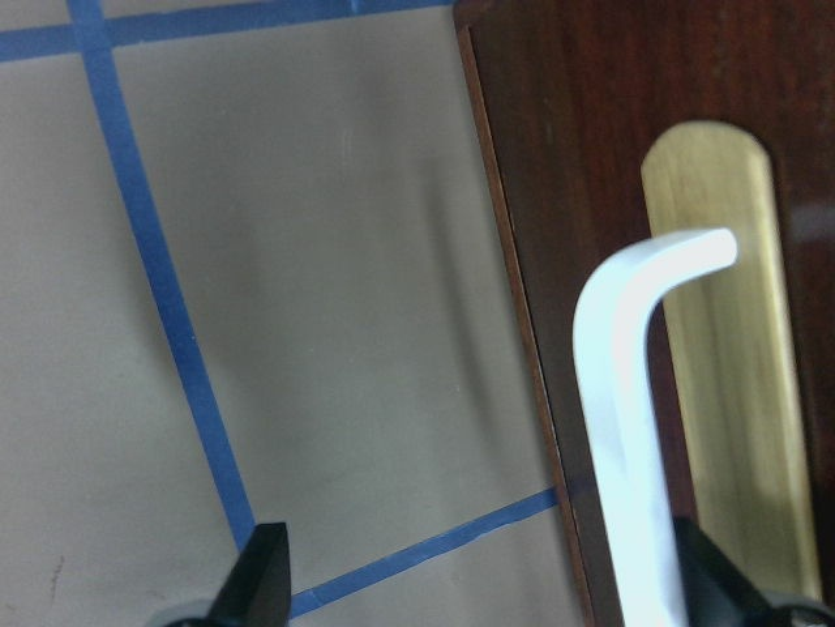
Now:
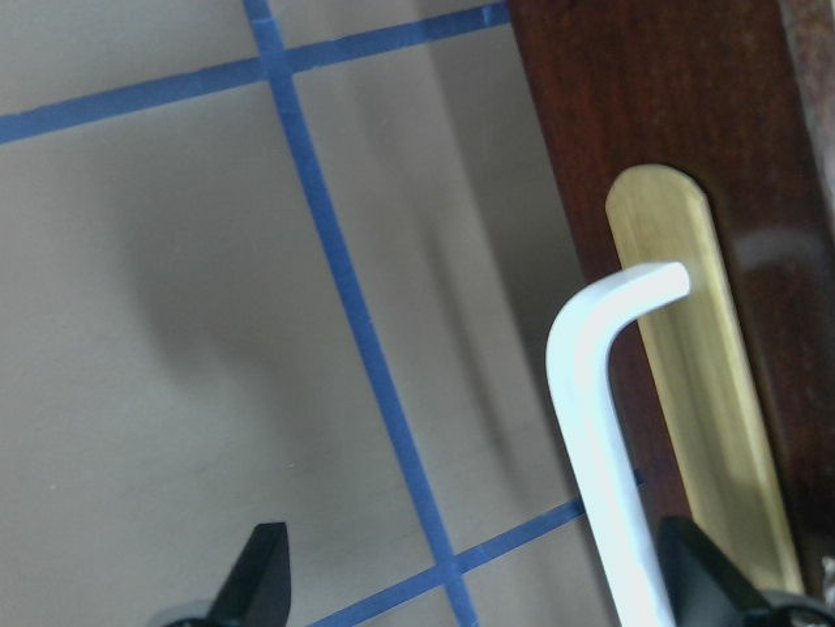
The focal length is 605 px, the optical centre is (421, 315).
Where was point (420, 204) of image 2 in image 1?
[262, 209]
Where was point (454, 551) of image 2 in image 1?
hidden
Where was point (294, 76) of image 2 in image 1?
[113, 50]
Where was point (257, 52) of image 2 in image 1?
[69, 20]
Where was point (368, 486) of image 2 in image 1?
[182, 522]
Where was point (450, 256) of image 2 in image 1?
[295, 270]
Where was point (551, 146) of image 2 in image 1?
moved
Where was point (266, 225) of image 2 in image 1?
[70, 221]
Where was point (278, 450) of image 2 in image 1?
[73, 478]
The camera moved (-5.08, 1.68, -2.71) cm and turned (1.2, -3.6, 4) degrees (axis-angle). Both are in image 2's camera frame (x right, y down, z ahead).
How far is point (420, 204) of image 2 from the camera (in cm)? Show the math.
Same point in image 1: (262, 209)
Lens distortion: small
Corrected for the turn = (262, 209) rotated by (-1.2, 3.6, -4) degrees = (296, 233)
Shift in x = 296 - 420 = -124 px
Pixels from centre = 296 - 421 = -125 px
Depth = (focal length * move right - pixels from centre * move ahead) / shift = (605 * (-5.08) - (-125) * (-2.71)) / (-124) = (-3073.4 - 338.75) / (-124) = -3412.15 / (-124) = 27.5 cm
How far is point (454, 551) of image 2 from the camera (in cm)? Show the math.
Same point in image 1: hidden, so can't triangulate
Depth by eye ≈ 28.9 cm
